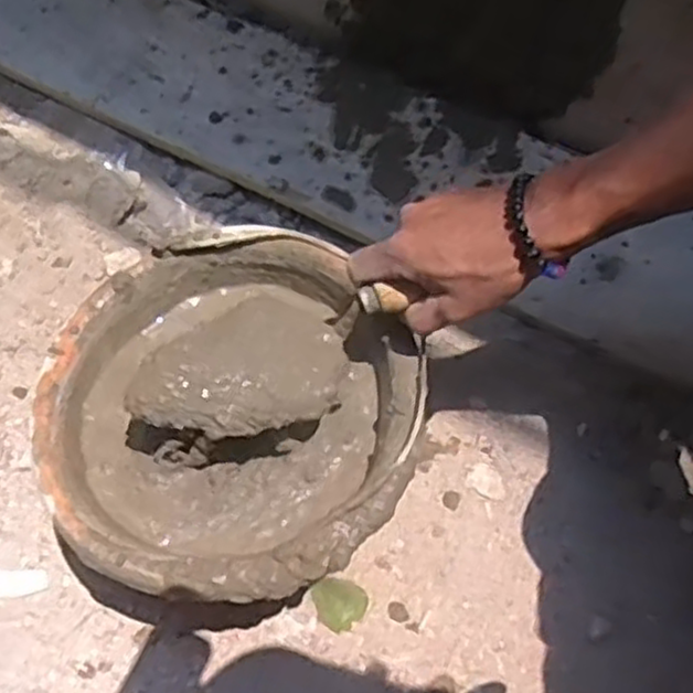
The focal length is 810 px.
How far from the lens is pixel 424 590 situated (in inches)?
24.68

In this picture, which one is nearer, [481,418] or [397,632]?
[397,632]

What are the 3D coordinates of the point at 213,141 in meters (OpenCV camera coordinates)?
(-0.136, -0.209, 0.819)

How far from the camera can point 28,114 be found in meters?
0.88

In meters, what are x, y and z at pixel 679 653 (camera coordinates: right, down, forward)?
(0.236, 0.217, 0.593)

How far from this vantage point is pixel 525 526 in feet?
2.13

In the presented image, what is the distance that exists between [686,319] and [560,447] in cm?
16.4

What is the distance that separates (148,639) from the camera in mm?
613

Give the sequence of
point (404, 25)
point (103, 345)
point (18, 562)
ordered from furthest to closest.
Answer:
point (404, 25) → point (18, 562) → point (103, 345)

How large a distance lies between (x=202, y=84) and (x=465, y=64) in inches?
11.02

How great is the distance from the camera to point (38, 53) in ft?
2.94

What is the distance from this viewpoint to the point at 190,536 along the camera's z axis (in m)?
0.52

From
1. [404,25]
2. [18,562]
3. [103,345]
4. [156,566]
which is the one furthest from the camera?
[404,25]

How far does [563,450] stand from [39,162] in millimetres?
588

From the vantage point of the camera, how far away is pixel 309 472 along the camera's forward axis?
1.775 feet

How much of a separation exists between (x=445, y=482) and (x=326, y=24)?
49.1 centimetres

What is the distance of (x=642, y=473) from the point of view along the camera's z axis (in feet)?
2.16

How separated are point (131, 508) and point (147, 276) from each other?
163 millimetres

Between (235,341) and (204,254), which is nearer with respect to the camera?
(235,341)

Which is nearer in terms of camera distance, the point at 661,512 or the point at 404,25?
the point at 661,512

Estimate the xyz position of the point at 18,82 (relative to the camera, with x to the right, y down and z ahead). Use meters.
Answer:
(-0.365, -0.294, 0.886)

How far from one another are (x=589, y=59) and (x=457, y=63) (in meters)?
0.14

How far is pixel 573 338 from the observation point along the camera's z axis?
71.1 centimetres
